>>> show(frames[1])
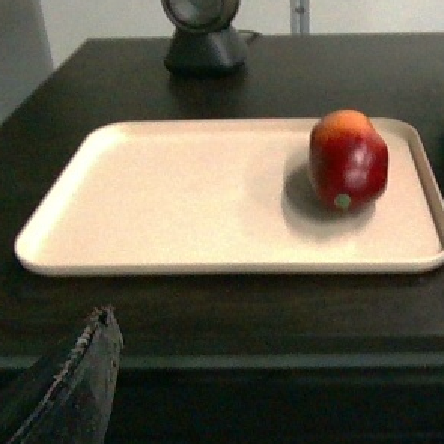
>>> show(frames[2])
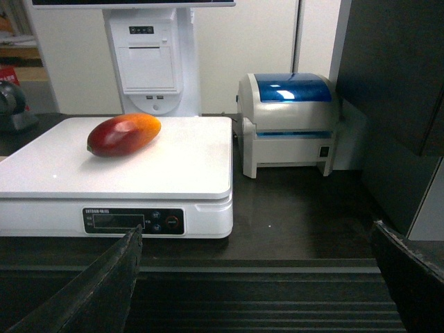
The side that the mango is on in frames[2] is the left.
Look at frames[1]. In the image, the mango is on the right.
